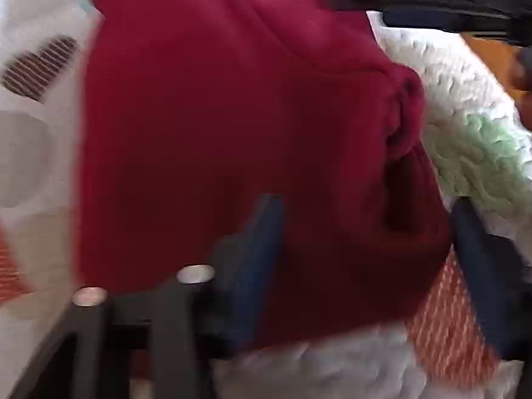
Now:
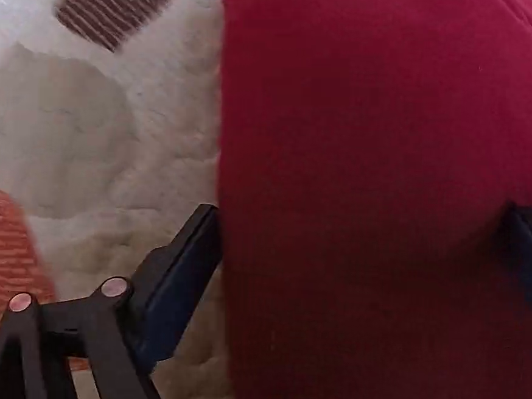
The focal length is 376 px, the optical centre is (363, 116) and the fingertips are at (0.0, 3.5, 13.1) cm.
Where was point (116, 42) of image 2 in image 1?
[40, 95]
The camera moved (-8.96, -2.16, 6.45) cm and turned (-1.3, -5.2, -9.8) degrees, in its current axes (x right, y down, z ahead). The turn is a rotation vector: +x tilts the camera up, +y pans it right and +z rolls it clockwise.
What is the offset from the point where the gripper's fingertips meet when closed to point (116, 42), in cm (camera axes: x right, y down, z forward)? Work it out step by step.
Same point in image 1: (40, 95)
Lens distortion: too large to triangulate
Depth by eye ≈ 15.6 cm
Right of the camera ≈ -12.4 cm
Down from the camera ≈ -3.7 cm
Offset = (right, down, depth) - fingertips = (-12.4, -3.7, 15.6) - (0.0, 3.5, 13.1) = (-12.4, -7.2, 2.5) cm
Would the fingertips close on that exact spot? no
